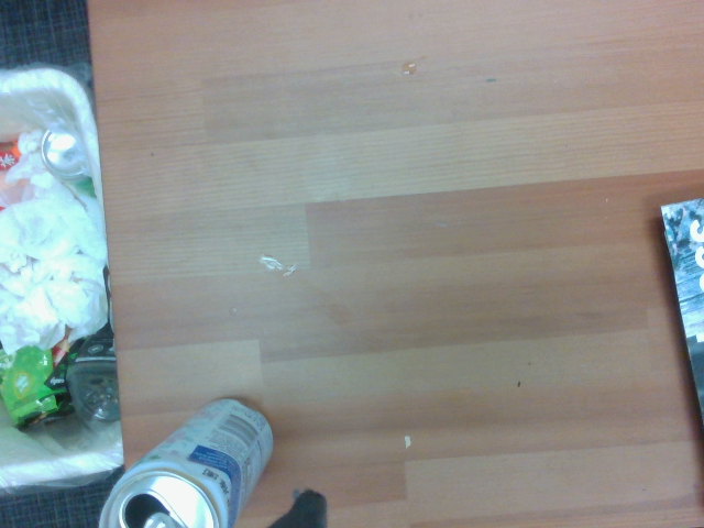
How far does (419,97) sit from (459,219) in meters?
0.085

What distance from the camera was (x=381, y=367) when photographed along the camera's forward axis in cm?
44.3

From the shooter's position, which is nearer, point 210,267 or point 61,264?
point 210,267

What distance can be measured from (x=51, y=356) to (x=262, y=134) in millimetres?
318

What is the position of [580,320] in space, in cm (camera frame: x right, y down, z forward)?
(15.0, 3.7, 44.1)

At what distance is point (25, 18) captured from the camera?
3.274ft

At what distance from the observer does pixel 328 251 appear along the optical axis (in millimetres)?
444

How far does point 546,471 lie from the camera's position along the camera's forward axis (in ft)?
1.447

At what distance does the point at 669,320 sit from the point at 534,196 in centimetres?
12.0

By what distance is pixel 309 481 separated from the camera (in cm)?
44.3

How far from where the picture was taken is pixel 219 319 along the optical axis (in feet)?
1.457

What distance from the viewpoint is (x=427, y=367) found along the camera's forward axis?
0.442 metres

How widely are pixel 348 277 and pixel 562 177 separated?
0.156m

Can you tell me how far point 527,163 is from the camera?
443 millimetres

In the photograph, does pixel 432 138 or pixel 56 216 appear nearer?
pixel 432 138

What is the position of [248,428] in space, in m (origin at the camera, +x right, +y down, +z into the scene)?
(-0.062, 0.097, 0.397)
